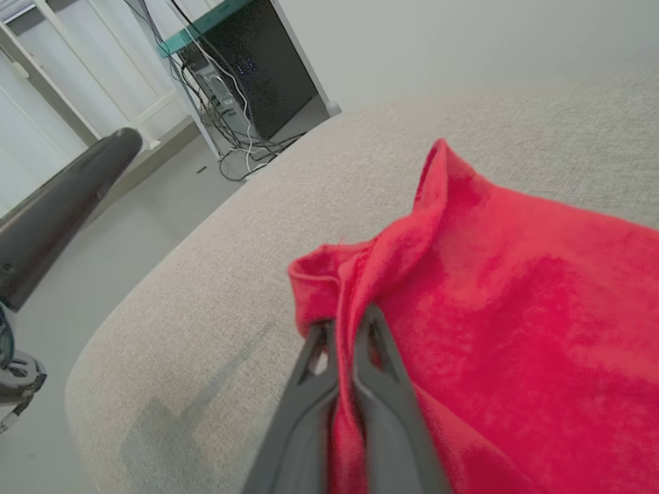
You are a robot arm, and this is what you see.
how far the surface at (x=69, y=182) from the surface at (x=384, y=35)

About 79.8 centimetres.

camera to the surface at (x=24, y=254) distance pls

About 15.0 centimetres.

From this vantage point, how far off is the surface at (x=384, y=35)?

About 84.1 centimetres.

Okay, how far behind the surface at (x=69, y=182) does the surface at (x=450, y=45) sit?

About 59.0 centimetres.

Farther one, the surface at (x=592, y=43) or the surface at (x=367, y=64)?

The surface at (x=367, y=64).

